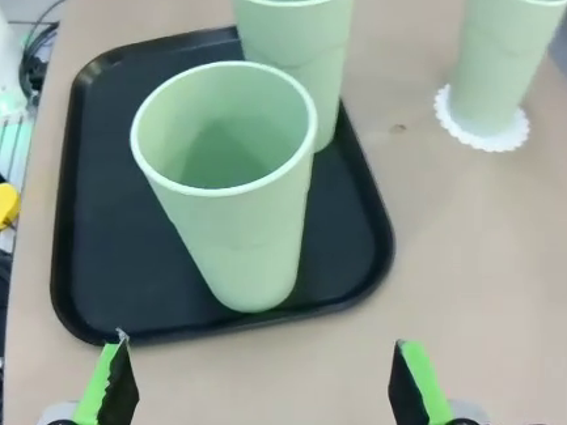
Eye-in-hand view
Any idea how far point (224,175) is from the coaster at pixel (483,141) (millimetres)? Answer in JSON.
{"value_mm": 256}
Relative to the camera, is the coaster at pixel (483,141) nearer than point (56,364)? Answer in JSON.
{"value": false}
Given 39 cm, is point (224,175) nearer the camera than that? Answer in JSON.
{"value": true}
